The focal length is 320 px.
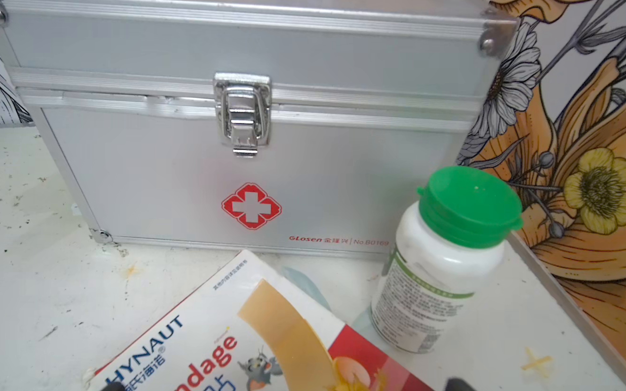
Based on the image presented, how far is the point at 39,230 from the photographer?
0.24m

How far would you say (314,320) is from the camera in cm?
16.8

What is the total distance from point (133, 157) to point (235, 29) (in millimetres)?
99

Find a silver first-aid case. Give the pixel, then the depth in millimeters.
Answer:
(247, 113), 168 millimeters

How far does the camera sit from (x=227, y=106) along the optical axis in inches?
6.61

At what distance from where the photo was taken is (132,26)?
0.15 m

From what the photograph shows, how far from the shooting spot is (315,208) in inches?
8.65

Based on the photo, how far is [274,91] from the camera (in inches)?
6.61

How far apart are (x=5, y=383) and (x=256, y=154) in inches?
7.47

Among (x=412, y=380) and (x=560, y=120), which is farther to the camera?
(x=560, y=120)

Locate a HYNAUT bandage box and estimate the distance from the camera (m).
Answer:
(256, 382), 0.141 m

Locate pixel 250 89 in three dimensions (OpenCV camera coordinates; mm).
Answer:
(-33, -50, 163)

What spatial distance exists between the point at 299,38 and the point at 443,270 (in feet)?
0.40

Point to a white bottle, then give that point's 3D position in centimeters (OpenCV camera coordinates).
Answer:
(437, 271), at (5.9, 3.4, 15.6)

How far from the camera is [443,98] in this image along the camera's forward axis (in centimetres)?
17.3

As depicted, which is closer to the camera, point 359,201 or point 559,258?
point 359,201

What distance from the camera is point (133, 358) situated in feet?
0.46

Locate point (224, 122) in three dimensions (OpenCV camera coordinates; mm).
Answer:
(-49, -37, 172)

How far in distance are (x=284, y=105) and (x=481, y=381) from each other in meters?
0.19

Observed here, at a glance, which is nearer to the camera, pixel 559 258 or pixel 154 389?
pixel 154 389
